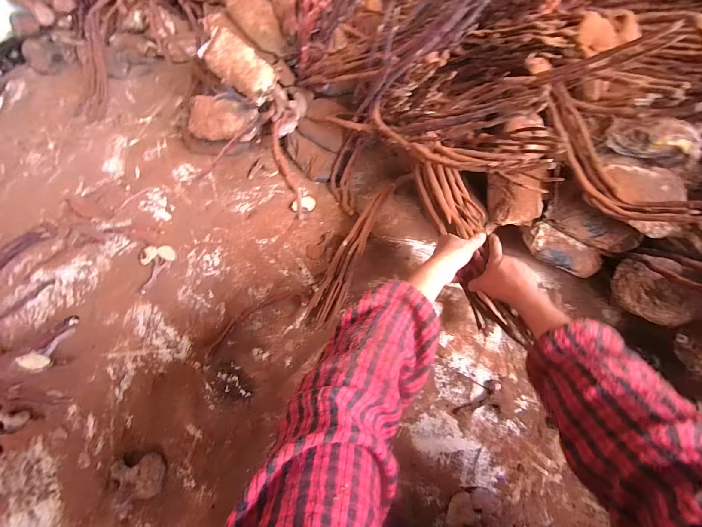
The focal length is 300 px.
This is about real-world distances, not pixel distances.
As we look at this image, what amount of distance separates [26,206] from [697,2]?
1814 mm

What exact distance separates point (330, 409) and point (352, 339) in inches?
3.23

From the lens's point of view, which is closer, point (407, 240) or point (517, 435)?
point (517, 435)

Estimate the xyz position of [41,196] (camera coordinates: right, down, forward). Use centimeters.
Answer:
(-102.6, -22.1, 97.8)

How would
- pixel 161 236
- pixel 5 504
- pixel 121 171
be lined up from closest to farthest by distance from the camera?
pixel 5 504 → pixel 161 236 → pixel 121 171

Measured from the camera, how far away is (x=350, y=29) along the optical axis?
0.858 metres

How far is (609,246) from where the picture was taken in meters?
0.627

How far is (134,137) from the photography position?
1079mm

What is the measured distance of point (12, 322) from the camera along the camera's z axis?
2.507ft

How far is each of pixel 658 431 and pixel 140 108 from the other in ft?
5.273

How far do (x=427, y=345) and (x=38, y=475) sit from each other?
84.1 centimetres

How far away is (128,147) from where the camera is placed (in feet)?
3.471

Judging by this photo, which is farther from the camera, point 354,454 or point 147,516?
point 147,516

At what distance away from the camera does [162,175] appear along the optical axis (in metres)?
0.984

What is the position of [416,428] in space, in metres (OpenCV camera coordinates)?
(0.131, 0.327, 0.586)

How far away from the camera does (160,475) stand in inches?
22.52

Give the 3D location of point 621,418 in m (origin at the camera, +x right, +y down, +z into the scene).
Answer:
(0.227, 0.129, 0.247)

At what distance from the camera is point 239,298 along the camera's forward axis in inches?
29.46

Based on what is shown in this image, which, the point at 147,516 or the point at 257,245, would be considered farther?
the point at 257,245

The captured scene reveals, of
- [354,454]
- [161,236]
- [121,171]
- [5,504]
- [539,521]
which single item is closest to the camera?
[354,454]

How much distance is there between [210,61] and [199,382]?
30.05 inches

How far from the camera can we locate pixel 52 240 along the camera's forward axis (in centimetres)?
88.3

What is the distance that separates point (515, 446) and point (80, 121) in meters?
1.742
